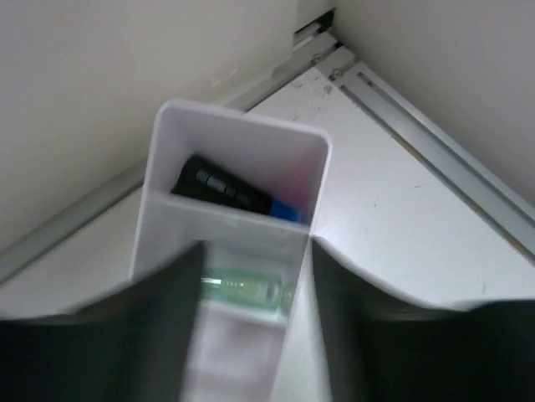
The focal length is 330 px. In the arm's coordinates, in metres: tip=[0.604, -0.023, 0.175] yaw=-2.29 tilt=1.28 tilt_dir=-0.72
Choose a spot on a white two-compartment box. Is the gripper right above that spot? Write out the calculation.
White two-compartment box: at (238, 126)
Going straight down, the gripper lands at: (261, 272)
Gap right in the picture ≈ -0.011 m
Gap up in the picture ≈ 0.072 m
Picture right, in the arm's axes = (cos(yaw), sin(yaw)) = (cos(-2.29), sin(-2.29)) = (-0.659, -0.752)
Picture up, in the arm's axes = (-sin(yaw), cos(yaw)) = (0.752, -0.659)
Move = gap right * picture right + gap up * picture up = -0.011 * (-0.659, -0.752) + 0.072 * (0.752, -0.659) = (0.061, -0.039) m
Target = tip + move = (0.604, -0.023) + (0.061, -0.039) = (0.665, -0.062) m
Length of the move = sqrt(0.061^2 + (-0.039)^2) = 0.072 m
Lined up (within 0.02 m)? 0.072 >= 0.02, so no
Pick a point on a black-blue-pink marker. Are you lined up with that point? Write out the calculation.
Black-blue-pink marker: at (221, 188)
Going straight down, the gripper lands at: (261, 272)
Gap right in the picture ≈ -0.029 m
Gap up in the picture ≈ 0.061 m
Picture right, in the arm's axes = (cos(yaw), sin(yaw)) = (cos(-2.29), sin(-2.29)) = (-0.659, -0.752)
Picture up, in the arm's axes = (-sin(yaw), cos(yaw)) = (0.752, -0.659)
Move = gap right * picture right + gap up * picture up = -0.029 * (-0.659, -0.752) + 0.061 * (0.752, -0.659) = (0.065, -0.018) m
Target = tip + move = (0.604, -0.023) + (0.065, -0.018) = (0.669, -0.041) m
Length of the move = sqrt(0.065^2 + (-0.018)^2) = 0.067 m
Lined up (within 0.02 m)? 0.067 >= 0.02, so no
